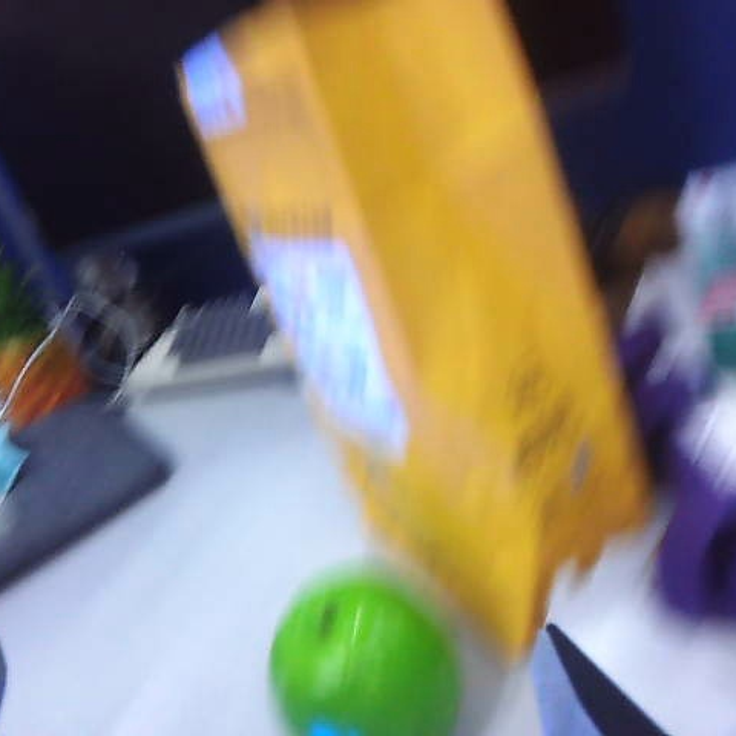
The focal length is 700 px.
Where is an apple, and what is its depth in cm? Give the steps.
Position in the image: (364, 658)
Edges: (270, 653), (454, 653)
Size in the image = 454 - 270 = 184 px
Real size ≈ 7.8 cm
Distance from the camera = focal length * real size / size in the image = 700 * 7.8 / 184 = 29.7 cm
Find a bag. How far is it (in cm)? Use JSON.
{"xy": [450, 307], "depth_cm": 27.3}
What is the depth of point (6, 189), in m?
0.999
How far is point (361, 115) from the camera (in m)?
0.250
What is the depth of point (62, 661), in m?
0.449
